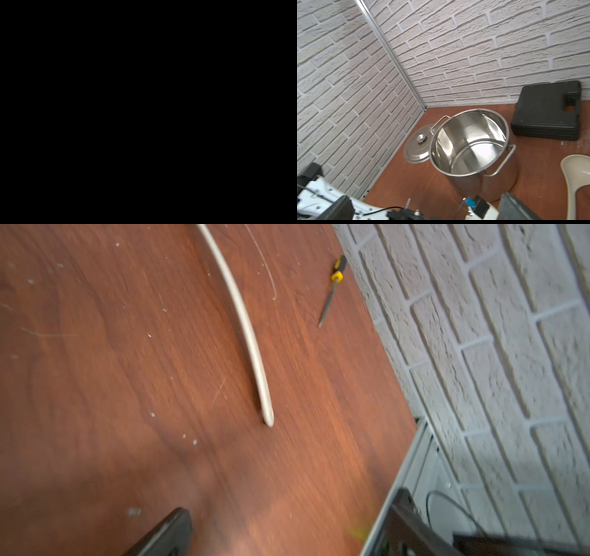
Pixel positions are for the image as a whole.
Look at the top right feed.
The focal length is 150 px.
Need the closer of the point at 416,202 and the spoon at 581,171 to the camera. the spoon at 581,171
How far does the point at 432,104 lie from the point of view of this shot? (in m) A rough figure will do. 1.09 metres
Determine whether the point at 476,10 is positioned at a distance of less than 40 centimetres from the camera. no
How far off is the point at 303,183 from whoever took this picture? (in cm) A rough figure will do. 27 centimetres
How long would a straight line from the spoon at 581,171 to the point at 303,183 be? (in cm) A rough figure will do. 68 centimetres
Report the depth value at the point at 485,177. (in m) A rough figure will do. 0.44 metres
